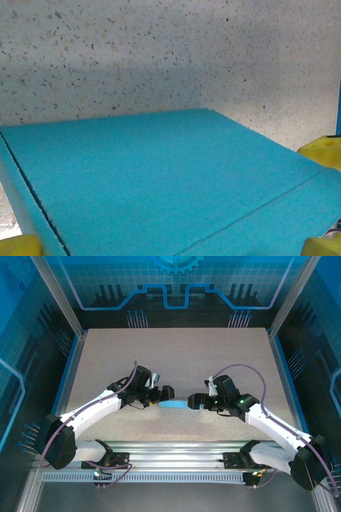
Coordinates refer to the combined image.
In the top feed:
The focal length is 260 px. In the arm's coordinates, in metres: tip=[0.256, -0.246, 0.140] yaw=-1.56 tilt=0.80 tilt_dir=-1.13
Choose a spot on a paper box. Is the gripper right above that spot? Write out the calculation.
Paper box: at (166, 195)
Spot straight below the gripper: (139, 232)
Offset right in the image ≈ 0.028 m
Offset up in the image ≈ 0.006 m
Image right, in the arm's axes = (cos(yaw), sin(yaw)) = (cos(-1.56), sin(-1.56)) = (0.011, -1.000)
Image up, in the arm's axes = (-sin(yaw), cos(yaw)) = (1.000, 0.011)
Move = offset right * image right + offset up * image up = 0.028 * (0.011, -1.000) + 0.006 * (1.000, 0.011) = (0.006, -0.028) m
Goal = tip + move = (0.256, -0.246) + (0.006, -0.028) = (0.262, -0.274) m
Length of the move = sqrt(0.006^2 + (-0.028)^2) = 0.029 m
Lined up (within 0.02 m)? 0.029 >= 0.02, so no
